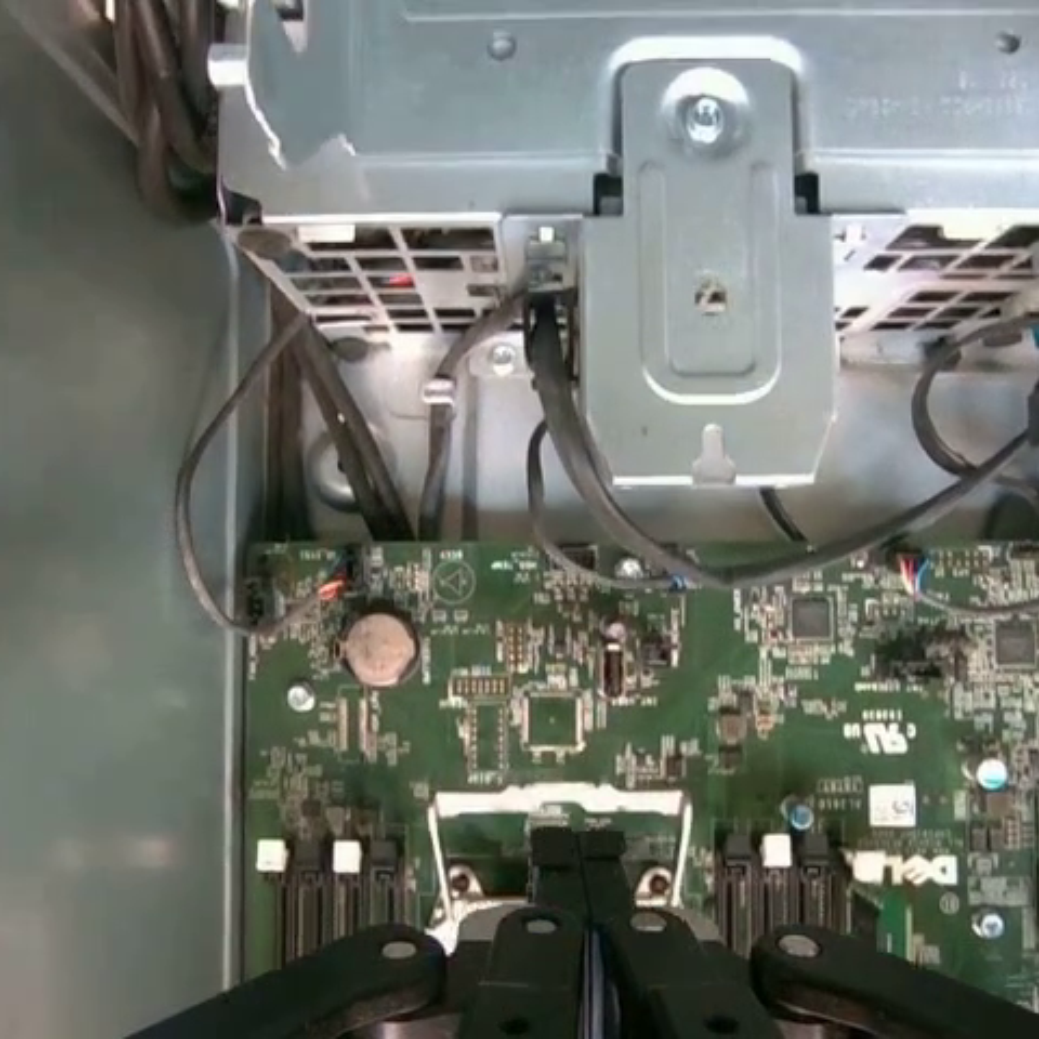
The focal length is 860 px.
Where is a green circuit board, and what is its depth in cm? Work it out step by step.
Position in the image: (843, 702)
Endpoints: (245, 752), (1038, 799)
Size in pixels = √((1038 − 245)² + (799 − 752)²) = 794 px
Actual size ≈ 22.7 cm
Depth = focal length × actual size / size in pixels = 860 × 22.7 / 794 = 24.6 cm
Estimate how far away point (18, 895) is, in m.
0.143
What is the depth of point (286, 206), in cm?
17.2
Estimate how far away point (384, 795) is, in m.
0.245
